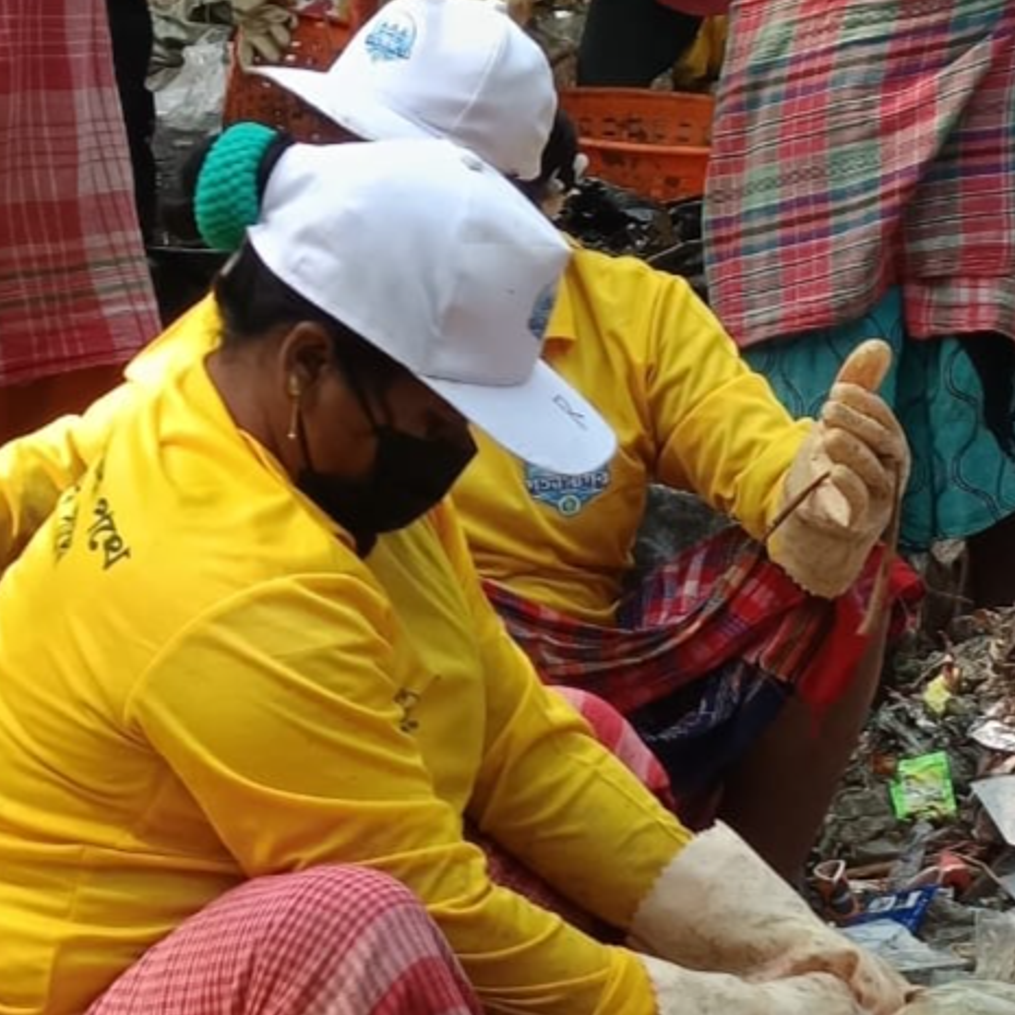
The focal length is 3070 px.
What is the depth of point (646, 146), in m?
6.164
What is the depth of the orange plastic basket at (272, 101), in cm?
565.2
